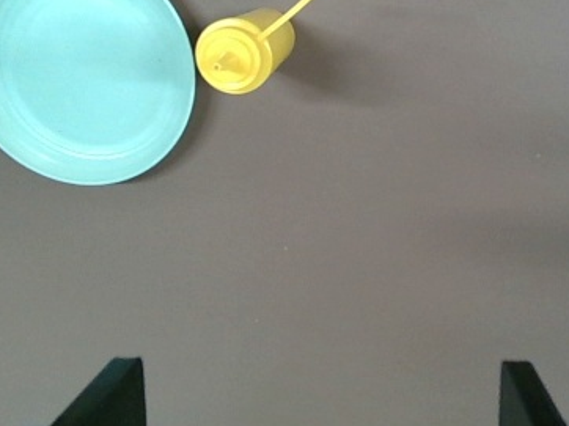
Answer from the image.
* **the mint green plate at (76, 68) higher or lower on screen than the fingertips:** Higher.
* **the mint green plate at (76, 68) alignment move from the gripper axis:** 9 inches to the left; 4 inches up.
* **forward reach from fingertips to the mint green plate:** 14 inches.
